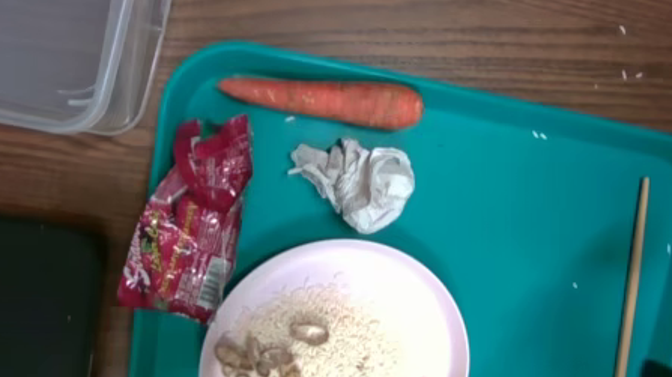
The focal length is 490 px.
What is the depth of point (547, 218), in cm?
36.8
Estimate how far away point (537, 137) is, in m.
0.358
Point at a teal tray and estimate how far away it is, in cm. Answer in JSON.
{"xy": [516, 224], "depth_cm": 36.4}
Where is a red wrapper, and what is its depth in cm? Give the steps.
Pixel: (181, 260)
Edge pixels: (167, 310), (215, 132)
Span in pixels = √((215 - 167)² + (310 - 132)²) = 184 px
Actual span ≈ 11.4 cm
Distance = focal length × actual span / span in pixels = 490 × 11.4 / 184 = 30.4 cm
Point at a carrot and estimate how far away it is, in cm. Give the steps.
Pixel: (382, 105)
Edge pixels: (240, 100), (423, 107)
Span in pixels = √((423 - 240)² + (107 - 100)²) = 183 px
Actual span ≈ 11.5 cm
Distance = focal length × actual span / span in pixels = 490 × 11.5 / 183 = 30.8 cm
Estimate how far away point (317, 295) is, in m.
0.336
